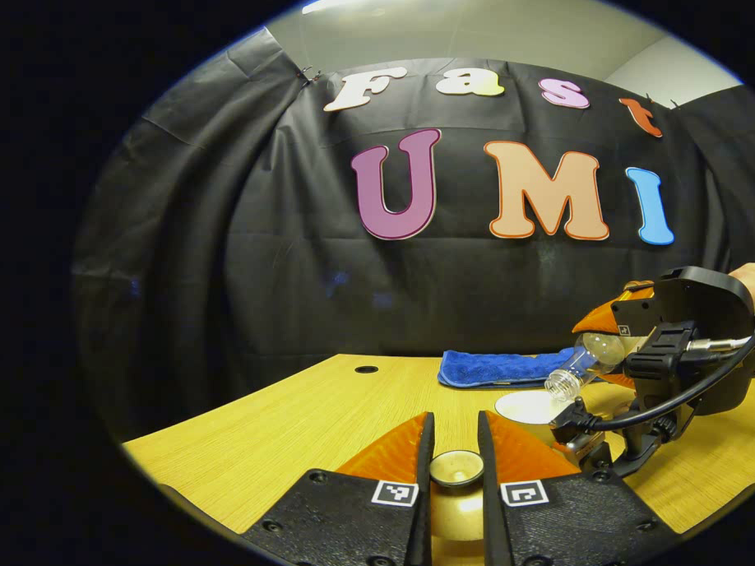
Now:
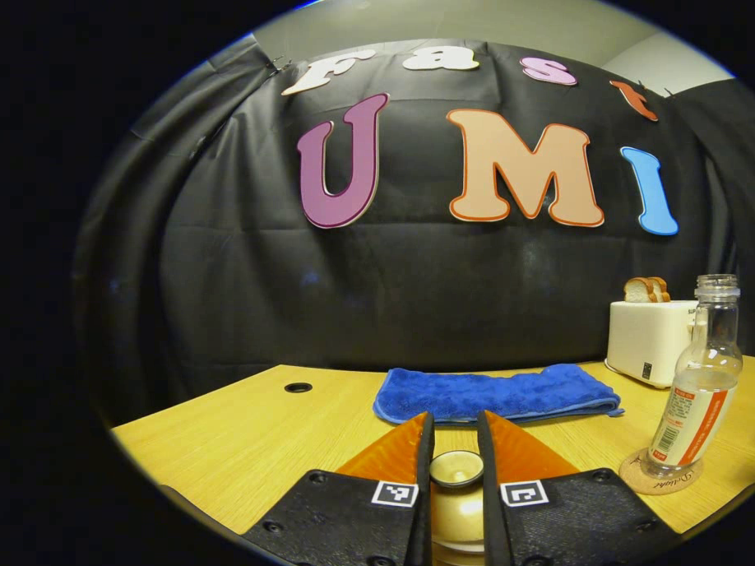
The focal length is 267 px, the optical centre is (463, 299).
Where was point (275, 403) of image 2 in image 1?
[353, 381]
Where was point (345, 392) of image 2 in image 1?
[407, 372]
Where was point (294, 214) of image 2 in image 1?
[353, 225]
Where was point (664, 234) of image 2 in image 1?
[660, 243]
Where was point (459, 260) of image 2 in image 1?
[495, 268]
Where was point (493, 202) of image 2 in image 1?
[522, 223]
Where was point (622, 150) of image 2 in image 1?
[627, 170]
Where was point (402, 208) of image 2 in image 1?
[451, 226]
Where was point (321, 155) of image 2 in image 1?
[379, 176]
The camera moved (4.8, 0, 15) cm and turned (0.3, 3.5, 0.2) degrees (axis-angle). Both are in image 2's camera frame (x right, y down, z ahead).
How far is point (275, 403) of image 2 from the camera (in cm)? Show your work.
Same point in image 1: (353, 381)
Lens distortion: too large to triangulate
Estimated depth ≈ 31.6 cm
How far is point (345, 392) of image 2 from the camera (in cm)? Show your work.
Same point in image 1: (407, 372)
Lens distortion: too large to triangulate
Estimated depth ≈ 41.9 cm
